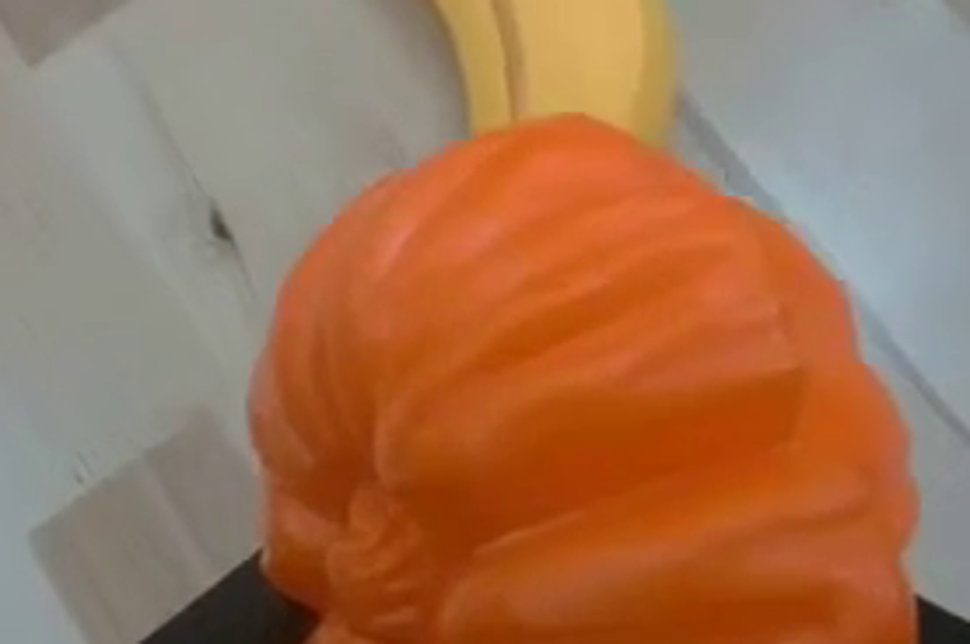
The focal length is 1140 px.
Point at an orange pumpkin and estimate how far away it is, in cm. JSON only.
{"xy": [590, 533], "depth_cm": 6.8}
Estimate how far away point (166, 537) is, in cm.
18.9
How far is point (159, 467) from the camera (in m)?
0.19
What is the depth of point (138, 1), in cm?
21.1
